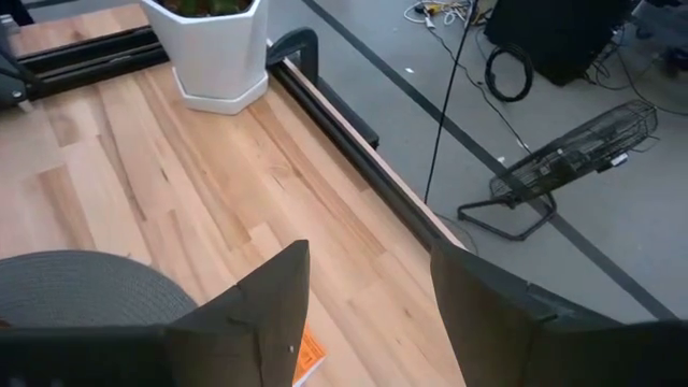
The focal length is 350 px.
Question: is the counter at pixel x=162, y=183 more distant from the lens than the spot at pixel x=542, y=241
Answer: no

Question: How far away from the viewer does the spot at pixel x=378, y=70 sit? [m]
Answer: 1.934 metres

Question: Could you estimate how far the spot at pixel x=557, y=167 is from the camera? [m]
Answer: 1.185 metres

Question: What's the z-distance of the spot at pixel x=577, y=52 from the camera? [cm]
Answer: 184.5 centimetres

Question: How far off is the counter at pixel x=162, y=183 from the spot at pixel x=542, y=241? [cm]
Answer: 145.5 centimetres

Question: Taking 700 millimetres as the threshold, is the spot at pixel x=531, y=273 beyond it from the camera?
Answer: yes

